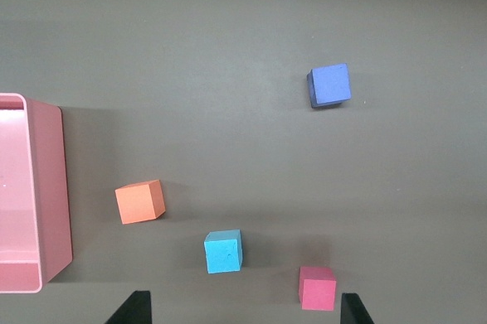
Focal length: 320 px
How far ahead of the fingertips is the blue block at (224, 251), measured along the gripper's pointing direction, in cm?
=> 39.2
